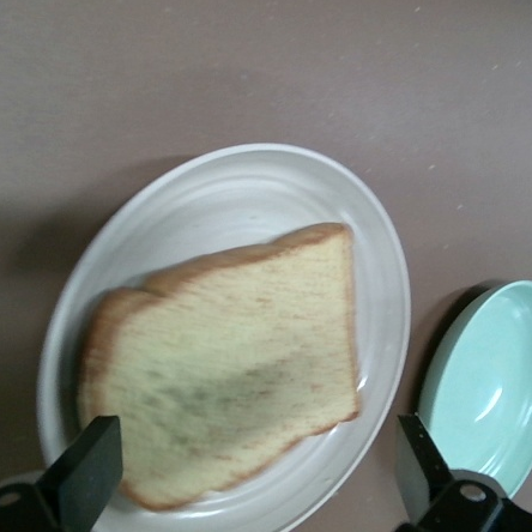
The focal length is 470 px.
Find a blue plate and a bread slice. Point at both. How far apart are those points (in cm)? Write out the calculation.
Blue plate: pixel (491, 385), depth ≈ 40.3 cm
Bread slice: pixel (222, 363), depth ≈ 20.8 cm
Offset across the image ≈ 21.7 cm
Depth offset = 40.3 - 20.8 = 19.5 cm
Distance = √(offset across the image² + depth offset²) = √(21.7² + 19.5²) = 29.2 cm
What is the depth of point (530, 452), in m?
0.428
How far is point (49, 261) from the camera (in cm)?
18.4
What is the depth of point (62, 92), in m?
0.179
